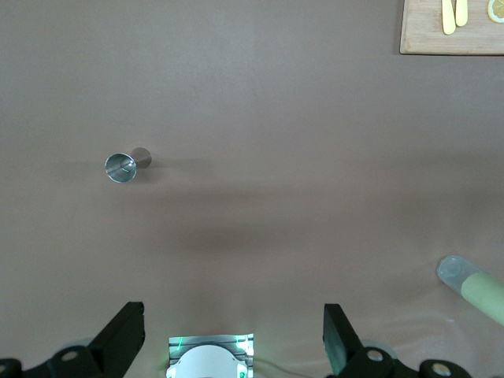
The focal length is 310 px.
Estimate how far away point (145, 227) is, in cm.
62.7
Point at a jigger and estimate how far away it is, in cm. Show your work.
Pixel: (121, 165)
Endpoints: (125, 154), (132, 178)
Span in the image = √((132 − 125)² + (178 − 154)²) = 25 px
Physical span ≈ 4.2 cm
Depth = focal length × physical span / span in the image = 310 × 4.2 / 25 = 52.1 cm
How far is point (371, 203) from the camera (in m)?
0.661
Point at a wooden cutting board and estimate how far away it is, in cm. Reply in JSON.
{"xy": [482, 35], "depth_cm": 56.7}
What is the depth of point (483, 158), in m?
0.655
